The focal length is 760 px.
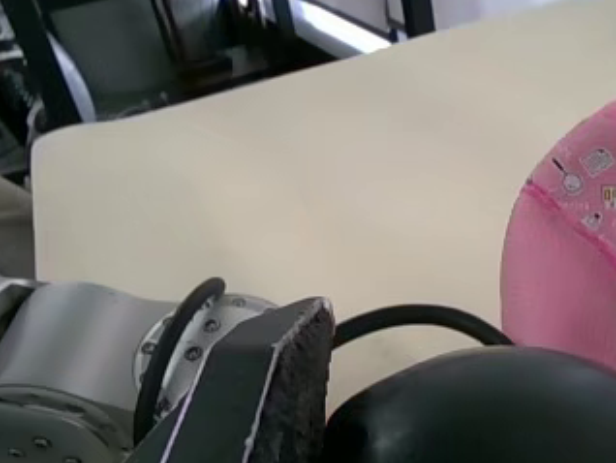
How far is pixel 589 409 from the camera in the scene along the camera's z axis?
0.242ft

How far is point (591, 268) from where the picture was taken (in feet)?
0.756

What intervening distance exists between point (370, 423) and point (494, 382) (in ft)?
0.045

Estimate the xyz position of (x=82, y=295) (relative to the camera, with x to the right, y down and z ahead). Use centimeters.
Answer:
(-7.7, 2.2, 27.8)

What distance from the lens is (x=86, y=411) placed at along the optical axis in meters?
0.251

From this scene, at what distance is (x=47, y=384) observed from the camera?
252mm

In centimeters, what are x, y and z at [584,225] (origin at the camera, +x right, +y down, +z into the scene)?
(9.0, -0.2, 24.1)

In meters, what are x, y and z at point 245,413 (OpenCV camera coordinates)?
(-0.005, 0.016, 0.068)

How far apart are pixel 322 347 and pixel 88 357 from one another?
0.185 m

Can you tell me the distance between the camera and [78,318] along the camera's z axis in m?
0.271

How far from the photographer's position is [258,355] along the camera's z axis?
0.249ft

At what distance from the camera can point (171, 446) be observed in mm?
66

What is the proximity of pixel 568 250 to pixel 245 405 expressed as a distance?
0.192 metres

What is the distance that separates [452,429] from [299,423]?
0.053ft

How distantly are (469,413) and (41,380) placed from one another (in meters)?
0.206

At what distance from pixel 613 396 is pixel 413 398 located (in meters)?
0.021

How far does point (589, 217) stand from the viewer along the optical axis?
0.241 meters

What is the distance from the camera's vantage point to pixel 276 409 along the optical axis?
0.238 feet
